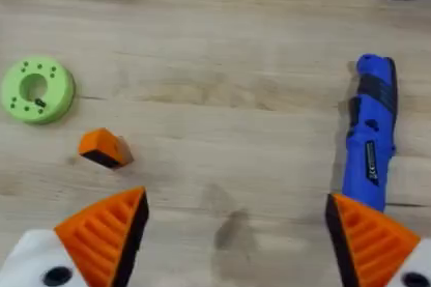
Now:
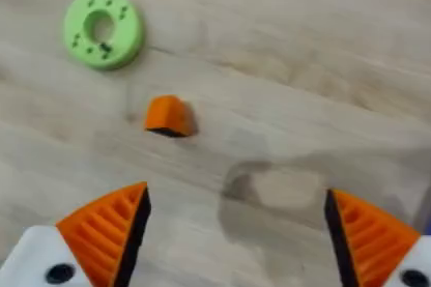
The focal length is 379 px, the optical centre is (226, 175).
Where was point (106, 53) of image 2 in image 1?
[41, 108]
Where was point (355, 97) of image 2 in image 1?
[260, 103]
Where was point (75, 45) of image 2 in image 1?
[12, 106]
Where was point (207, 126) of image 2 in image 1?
[141, 153]
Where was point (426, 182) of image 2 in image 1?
[332, 157]
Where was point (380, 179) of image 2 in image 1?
[296, 164]
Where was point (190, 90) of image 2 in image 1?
[121, 126]
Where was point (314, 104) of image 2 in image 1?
[227, 115]
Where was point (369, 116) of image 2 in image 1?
[274, 115]
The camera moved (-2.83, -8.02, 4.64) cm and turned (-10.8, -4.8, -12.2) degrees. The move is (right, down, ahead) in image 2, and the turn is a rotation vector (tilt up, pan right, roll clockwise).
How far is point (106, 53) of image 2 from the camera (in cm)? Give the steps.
Same point in image 1: (41, 108)
Lens distortion: small
Corrected for the turn = (41, 108) rotated by (10.8, 4.8, 12.2) degrees = (95, -1)
Disparity in y = -1 - 53 = -54 px
Pixels from centre = -1 - 175 = -176 px
Depth = (focal length · move down - pixels from centre · move ahead) / disparity = (379 · (-8.02) - (-176) · 4.64) / (-54) = (-3039.58 - (-816.64)) / (-54) = -2222.94 / (-54) = 41.2 cm
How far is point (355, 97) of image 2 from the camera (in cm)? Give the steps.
Same point in image 1: (260, 103)
Lens distortion: small
Corrected for the turn = (260, 103) rotated by (10.8, 4.8, 12.2) degrees = (318, 37)
Disparity in y = 37 - 97 = -60 px
Pixels from centre = 37 - 175 = -138 px
Depth = (focal length · move down - pixels from centre · move ahead) / disparity = (379 · (-8.02) - (-138) · 4.64) / (-60) = (-3039.58 - (-640.32)) / (-60) = -2399.26 / (-60) = 40.0 cm
